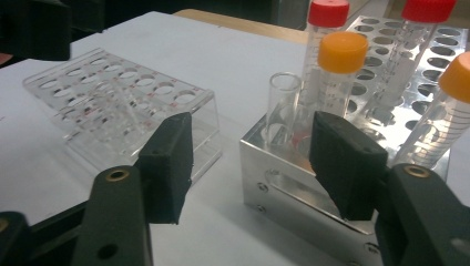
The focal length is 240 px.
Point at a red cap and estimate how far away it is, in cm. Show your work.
Location: (330, 11)
Opposite edges: (309, 13), (347, 13)
Span in the image = 347 − 309 = 38 px
Actual span ≈ 2.0 cm
Distance = focal length × actual span / span in the image = 240 × 2.0 / 38 = 12.6 cm
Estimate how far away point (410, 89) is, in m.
0.171
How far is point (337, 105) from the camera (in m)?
0.128
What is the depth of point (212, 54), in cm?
38.6
